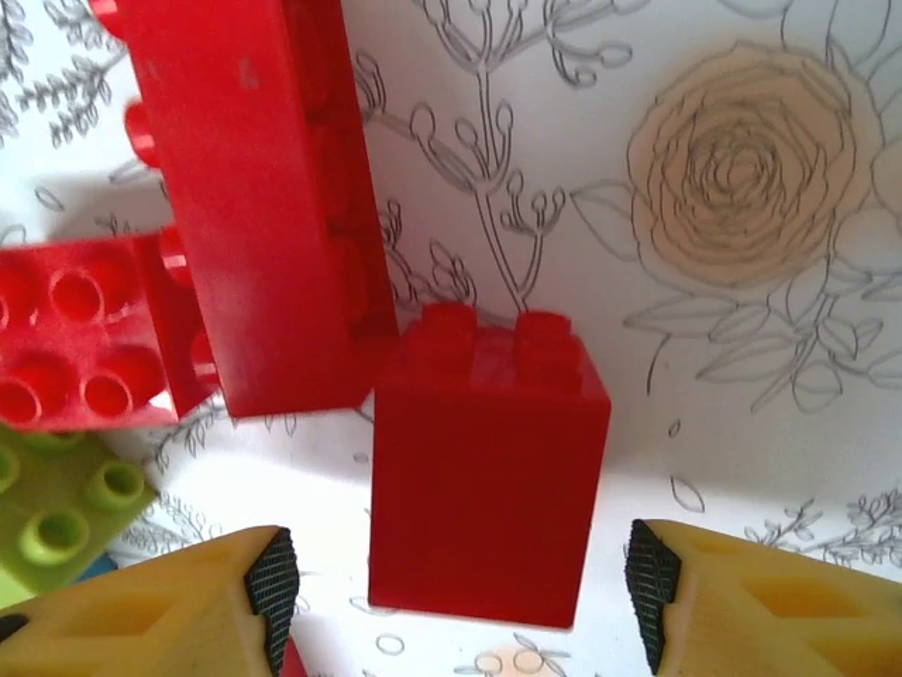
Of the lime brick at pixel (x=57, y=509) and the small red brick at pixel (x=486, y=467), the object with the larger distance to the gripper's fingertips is the lime brick.
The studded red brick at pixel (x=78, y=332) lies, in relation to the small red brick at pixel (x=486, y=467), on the left side of it in the image.
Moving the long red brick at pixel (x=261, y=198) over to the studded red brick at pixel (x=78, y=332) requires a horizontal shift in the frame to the left.
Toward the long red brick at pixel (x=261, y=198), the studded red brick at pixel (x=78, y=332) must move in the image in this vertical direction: up.
